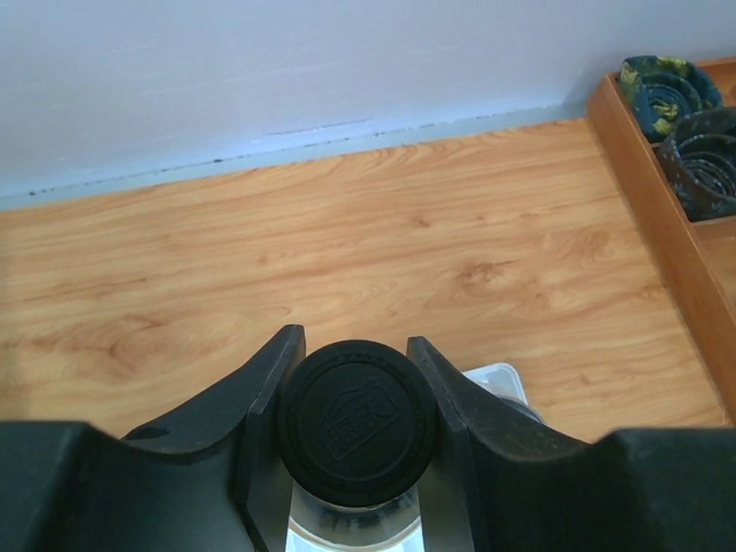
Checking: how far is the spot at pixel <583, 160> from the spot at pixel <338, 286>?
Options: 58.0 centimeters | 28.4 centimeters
28.4 centimeters
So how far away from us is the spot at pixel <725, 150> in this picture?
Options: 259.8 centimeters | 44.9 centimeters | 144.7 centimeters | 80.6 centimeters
44.9 centimeters
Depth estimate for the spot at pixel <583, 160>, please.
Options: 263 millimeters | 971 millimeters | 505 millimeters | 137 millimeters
505 millimeters
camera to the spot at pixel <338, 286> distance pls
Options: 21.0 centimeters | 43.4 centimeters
43.4 centimeters
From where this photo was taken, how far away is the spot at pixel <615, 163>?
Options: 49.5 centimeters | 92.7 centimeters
49.5 centimeters
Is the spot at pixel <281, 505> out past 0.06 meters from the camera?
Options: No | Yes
Yes
